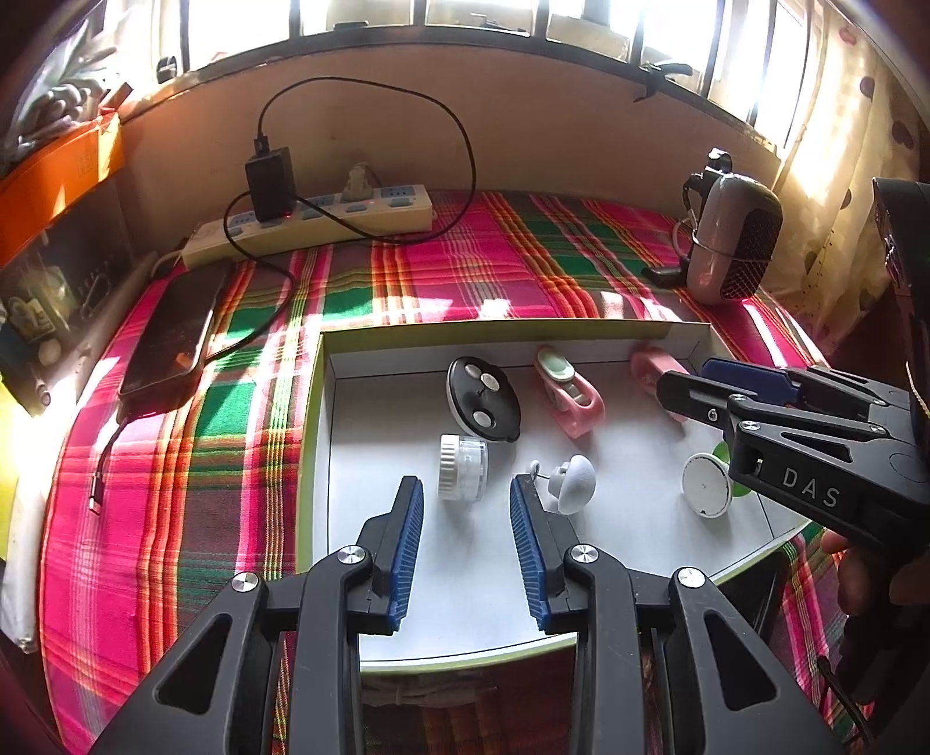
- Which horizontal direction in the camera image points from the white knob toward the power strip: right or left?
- Left
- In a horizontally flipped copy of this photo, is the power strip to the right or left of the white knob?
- Right
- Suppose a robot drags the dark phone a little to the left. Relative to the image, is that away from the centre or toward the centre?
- Away from the centre
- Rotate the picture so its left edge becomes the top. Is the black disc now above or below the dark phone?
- Below
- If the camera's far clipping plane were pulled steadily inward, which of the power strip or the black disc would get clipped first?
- The power strip
